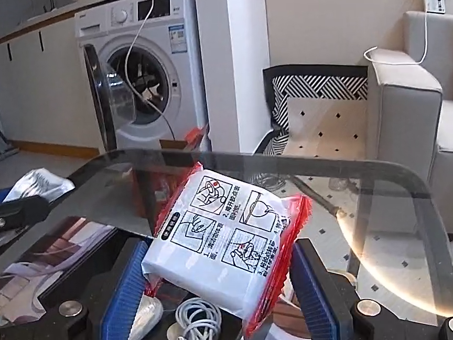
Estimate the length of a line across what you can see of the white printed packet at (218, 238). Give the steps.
True size ≈ 5.0 cm
Edge pixels: (162, 216), (287, 267)
Apparent size = sqrt((287 - 162)^2 + (267 - 216)^2) = 135 px
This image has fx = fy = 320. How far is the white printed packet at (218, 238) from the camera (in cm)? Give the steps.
Depth = focal length * true size / apparent size = 320 * 5.0 / 135 = 11.9 cm
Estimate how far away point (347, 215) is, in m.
0.444
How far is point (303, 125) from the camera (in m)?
1.698
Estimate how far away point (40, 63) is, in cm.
165.6
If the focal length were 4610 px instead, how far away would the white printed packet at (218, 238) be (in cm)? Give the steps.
Depth = focal length * true size / apparent size = 4610 * 5.0 / 135 = 170.7 cm
